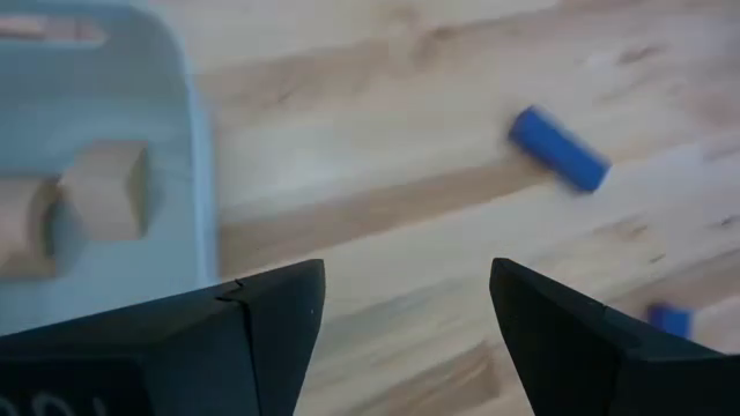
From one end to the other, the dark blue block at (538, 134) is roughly 7.9 cm.
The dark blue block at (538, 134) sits 26.7 cm from the camera.
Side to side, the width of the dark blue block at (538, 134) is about 2.9 cm.
